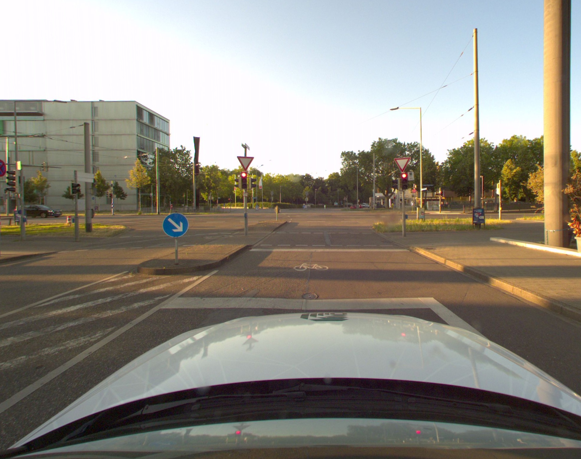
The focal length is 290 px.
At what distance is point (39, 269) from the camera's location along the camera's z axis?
8.69 m

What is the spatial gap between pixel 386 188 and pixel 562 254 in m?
59.8

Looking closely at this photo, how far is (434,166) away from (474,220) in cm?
4420

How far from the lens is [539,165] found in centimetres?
943

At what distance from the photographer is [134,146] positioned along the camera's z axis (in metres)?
71.9

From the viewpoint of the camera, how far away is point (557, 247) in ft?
25.4

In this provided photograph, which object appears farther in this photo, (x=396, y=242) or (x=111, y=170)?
(x=111, y=170)

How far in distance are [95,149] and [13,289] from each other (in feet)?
264

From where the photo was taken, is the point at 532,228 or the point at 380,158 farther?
the point at 380,158

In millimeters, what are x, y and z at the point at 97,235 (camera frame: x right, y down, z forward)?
(-10669, 266, 17326)

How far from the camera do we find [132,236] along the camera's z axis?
1726 centimetres

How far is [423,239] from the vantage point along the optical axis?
12.1 meters

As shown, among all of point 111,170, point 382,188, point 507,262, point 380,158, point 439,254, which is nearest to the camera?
point 507,262

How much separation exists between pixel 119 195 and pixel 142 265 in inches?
2710

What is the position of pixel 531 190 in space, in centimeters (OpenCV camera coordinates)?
(904, -141, 968)

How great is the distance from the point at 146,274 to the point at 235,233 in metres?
8.91

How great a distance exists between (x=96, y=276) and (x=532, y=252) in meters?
11.4

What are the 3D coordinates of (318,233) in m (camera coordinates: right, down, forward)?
(1.60, 0.21, 15.42)

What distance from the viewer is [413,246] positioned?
9889mm

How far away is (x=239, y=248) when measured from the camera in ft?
32.5

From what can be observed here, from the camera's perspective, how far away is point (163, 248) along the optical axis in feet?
38.8

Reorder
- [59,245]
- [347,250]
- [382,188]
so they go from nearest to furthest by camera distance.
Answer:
[347,250] → [59,245] → [382,188]

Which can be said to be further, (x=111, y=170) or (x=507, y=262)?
(x=111, y=170)
